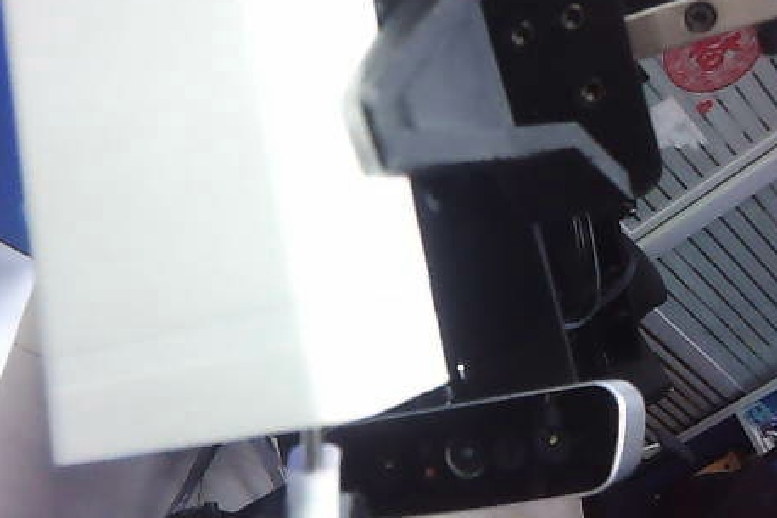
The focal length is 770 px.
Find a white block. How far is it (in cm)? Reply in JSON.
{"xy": [233, 279], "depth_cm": 8.2}
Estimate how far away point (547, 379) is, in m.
0.184
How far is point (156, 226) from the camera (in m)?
0.086
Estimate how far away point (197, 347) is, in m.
0.083
